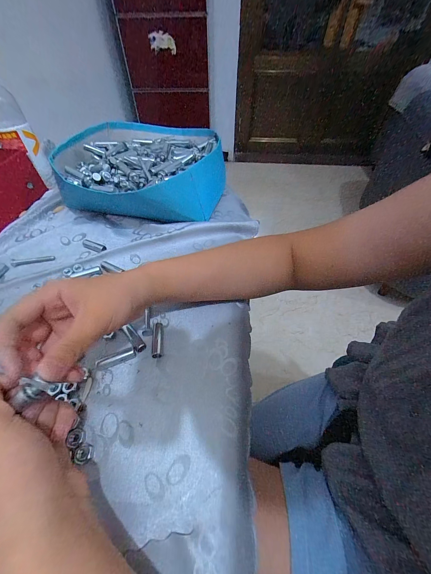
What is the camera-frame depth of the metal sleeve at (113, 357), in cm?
24.8
